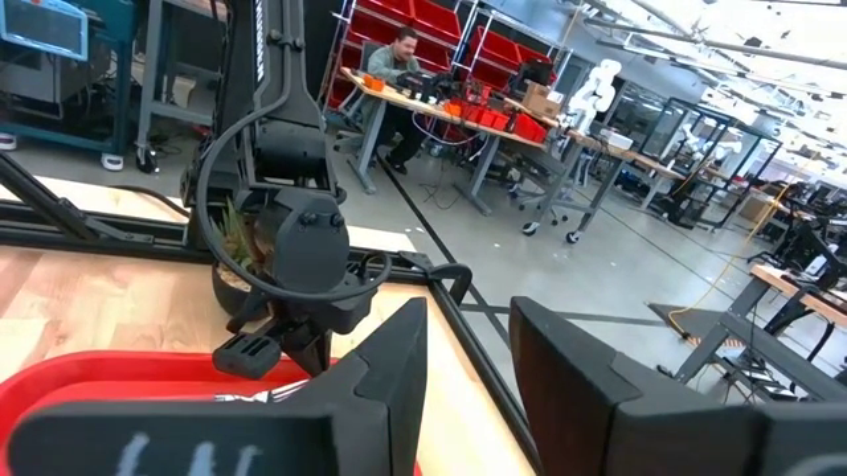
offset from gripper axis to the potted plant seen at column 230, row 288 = left: 9.3 inches / down: 6.6 inches
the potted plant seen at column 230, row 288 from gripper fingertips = 17.7 inches
